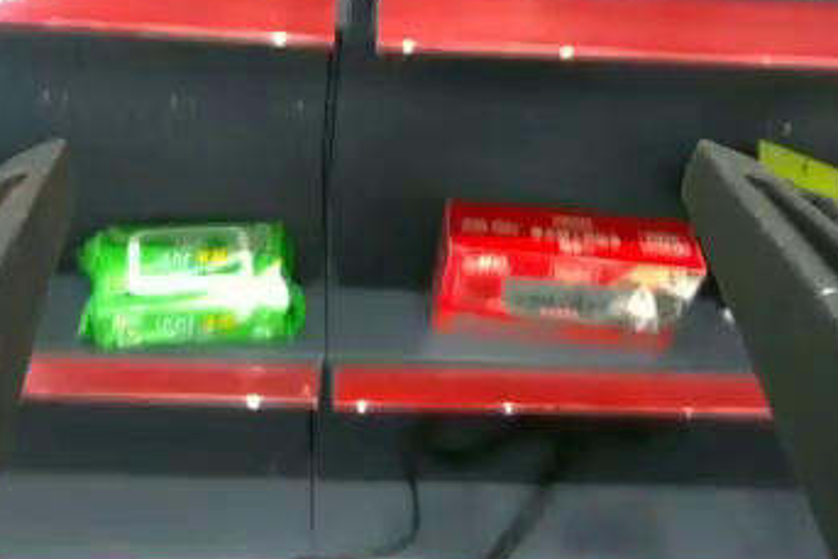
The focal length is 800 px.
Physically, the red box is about 23.9 centimetres in length.
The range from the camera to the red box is 71.6 centimetres.
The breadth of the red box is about 12.5 centimetres.
